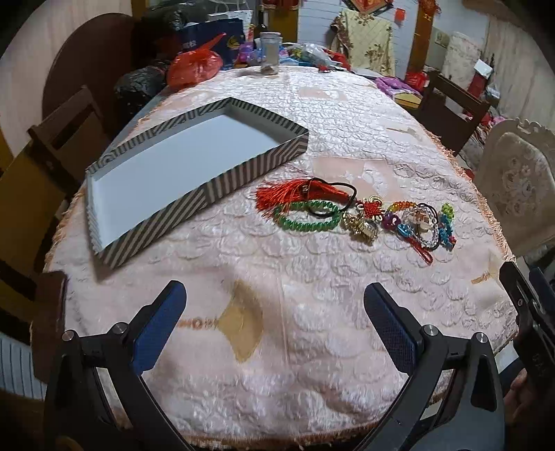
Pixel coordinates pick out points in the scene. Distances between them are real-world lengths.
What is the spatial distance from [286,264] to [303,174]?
140 millimetres

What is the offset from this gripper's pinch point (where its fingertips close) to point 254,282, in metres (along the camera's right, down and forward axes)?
(-0.019, 0.019, 0.067)

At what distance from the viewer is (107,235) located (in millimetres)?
224

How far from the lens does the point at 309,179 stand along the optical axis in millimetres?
271

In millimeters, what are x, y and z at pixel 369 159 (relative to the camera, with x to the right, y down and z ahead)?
(160, -113, 320)

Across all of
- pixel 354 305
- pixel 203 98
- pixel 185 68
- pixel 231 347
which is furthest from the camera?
pixel 185 68

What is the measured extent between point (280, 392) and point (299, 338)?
0.052 m

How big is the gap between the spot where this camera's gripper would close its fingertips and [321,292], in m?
0.081

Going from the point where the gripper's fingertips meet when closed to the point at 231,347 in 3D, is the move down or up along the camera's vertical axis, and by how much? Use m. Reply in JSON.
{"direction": "down", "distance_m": 0.069}

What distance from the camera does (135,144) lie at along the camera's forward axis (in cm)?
31.4

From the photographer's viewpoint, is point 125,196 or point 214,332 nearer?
point 214,332

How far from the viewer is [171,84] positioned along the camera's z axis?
1.864 feet

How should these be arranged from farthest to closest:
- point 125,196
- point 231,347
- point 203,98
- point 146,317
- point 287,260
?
point 203,98, point 125,196, point 287,260, point 231,347, point 146,317

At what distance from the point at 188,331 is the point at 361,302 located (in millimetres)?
165

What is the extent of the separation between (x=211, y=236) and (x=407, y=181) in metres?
0.306

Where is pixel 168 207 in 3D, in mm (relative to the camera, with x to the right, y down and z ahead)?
(-112, -20, 206)

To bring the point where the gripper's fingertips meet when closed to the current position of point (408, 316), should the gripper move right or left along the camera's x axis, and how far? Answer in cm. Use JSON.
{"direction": "right", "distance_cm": 5.8}

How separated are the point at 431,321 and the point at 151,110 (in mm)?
753

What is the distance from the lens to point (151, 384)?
0.130m

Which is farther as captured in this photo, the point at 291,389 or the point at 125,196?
the point at 125,196

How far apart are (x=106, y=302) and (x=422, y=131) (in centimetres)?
71.4

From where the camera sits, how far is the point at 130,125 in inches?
17.48

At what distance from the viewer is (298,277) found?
0.203 metres

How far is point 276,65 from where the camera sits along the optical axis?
0.646 m

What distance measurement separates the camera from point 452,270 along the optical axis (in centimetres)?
19.9

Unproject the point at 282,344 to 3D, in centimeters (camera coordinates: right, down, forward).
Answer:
(0.7, 10.0, 16.2)

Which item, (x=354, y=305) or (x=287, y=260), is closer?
(x=354, y=305)
